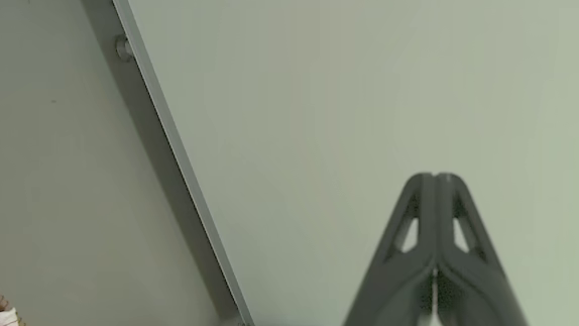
[request] Compute the depth of the surface at (28, 170) in camera coordinates.
[reply] Roughly 65 cm.
[request] I'd like the distance from the camera to the surface at (85, 105).
[reply] Maybe 73 cm.
[request] Distance of the surface at (294, 86) from the lens?
[reply] That's 67 cm.
[request] How do the surface at (531, 181) and the surface at (99, 231) compare, which is closer to the camera?
[reply] I'd say the surface at (531, 181).
[request] In the actual world, the surface at (99, 231) is how far from the surface at (294, 86)?
[reply] It's about 33 cm.
[request] Does the surface at (363, 112) sit beyond the 28 cm mark from the camera? (Y/N)
[reply] Y
[request] What's the depth to the surface at (61, 56)?
[reply] About 70 cm from the camera.
